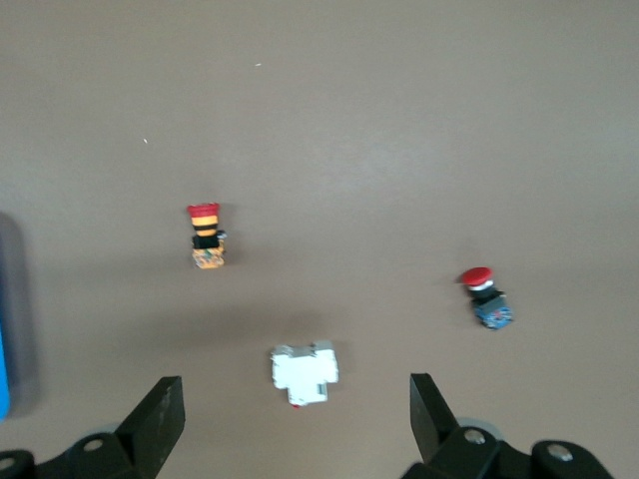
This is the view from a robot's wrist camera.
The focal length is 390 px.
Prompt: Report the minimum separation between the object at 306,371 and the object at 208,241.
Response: about 124 millimeters

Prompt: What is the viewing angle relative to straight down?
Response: about 7 deg

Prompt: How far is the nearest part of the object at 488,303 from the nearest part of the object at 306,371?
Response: about 185 millimeters

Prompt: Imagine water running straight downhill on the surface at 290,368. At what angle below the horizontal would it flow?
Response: about 1 deg

